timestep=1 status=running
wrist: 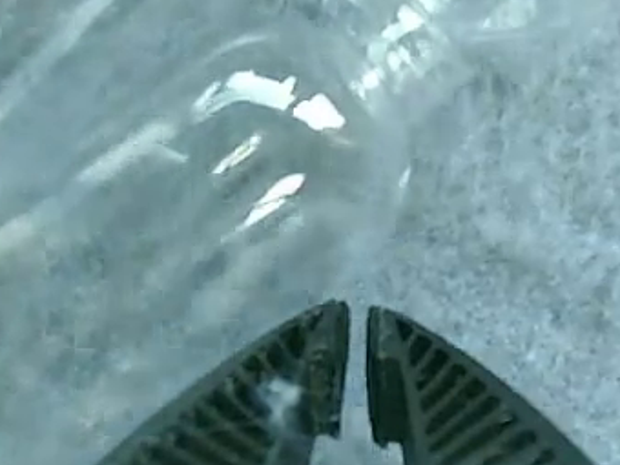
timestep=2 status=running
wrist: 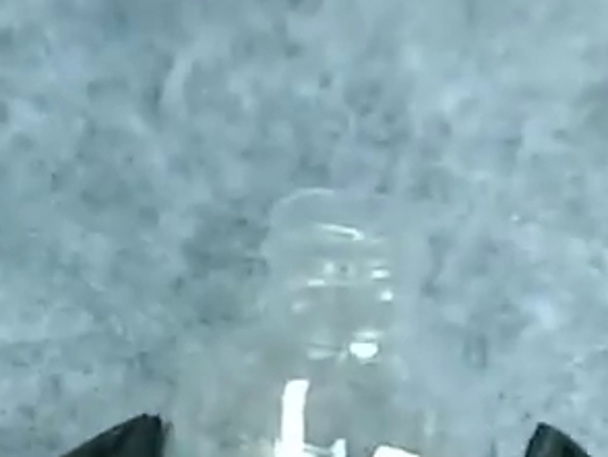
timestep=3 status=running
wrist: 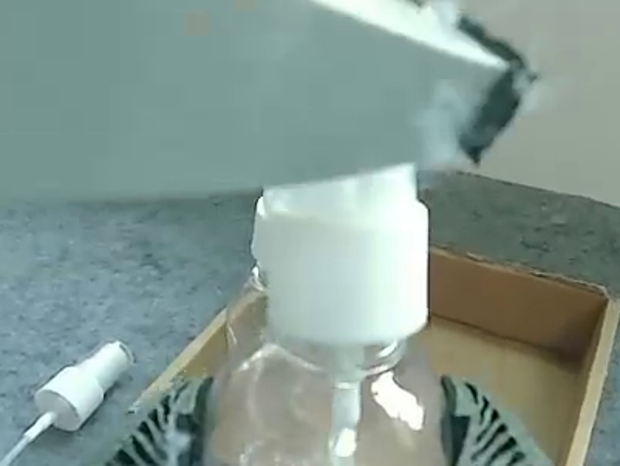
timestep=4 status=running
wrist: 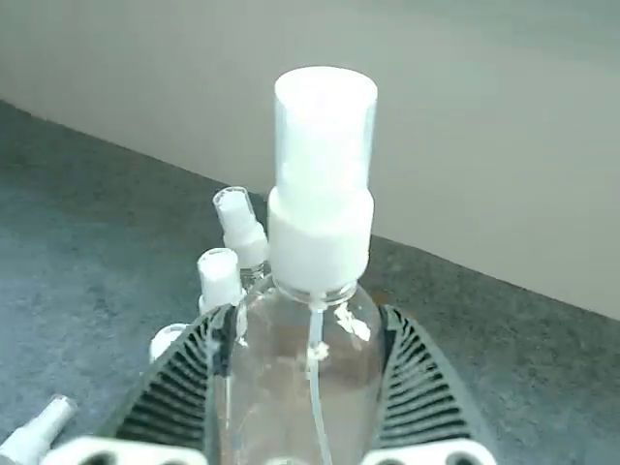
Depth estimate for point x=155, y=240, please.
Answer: 402mm
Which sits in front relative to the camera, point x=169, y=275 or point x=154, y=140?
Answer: point x=169, y=275
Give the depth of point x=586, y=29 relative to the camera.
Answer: 280mm
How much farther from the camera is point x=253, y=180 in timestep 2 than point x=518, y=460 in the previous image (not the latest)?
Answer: 28mm
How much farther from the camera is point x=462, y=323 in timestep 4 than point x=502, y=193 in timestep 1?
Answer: 226mm
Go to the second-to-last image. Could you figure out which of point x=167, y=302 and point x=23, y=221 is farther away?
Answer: point x=23, y=221
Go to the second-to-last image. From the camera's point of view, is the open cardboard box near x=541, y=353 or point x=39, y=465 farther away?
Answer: the open cardboard box near x=541, y=353
